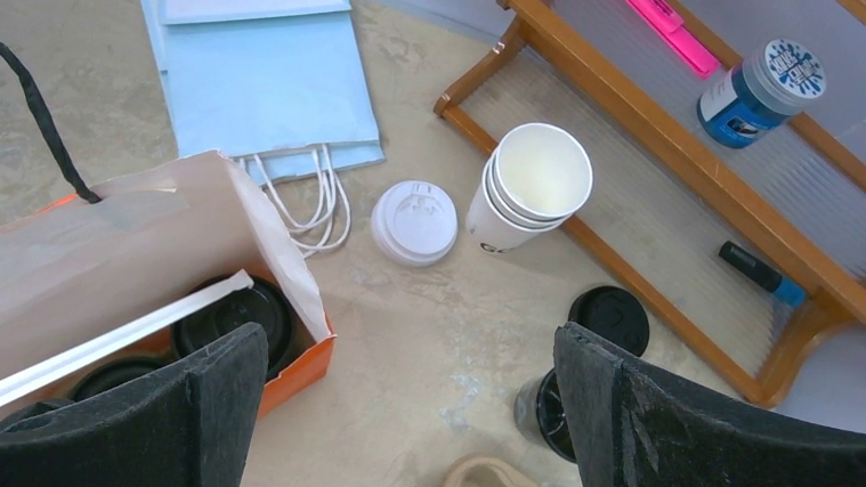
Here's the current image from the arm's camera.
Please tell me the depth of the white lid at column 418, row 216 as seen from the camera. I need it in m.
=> 0.510 meters
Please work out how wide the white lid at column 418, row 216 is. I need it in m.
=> 0.080 meters
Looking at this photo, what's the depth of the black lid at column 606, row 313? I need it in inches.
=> 20.6 inches
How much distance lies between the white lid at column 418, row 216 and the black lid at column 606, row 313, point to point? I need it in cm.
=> 22.3 centimeters
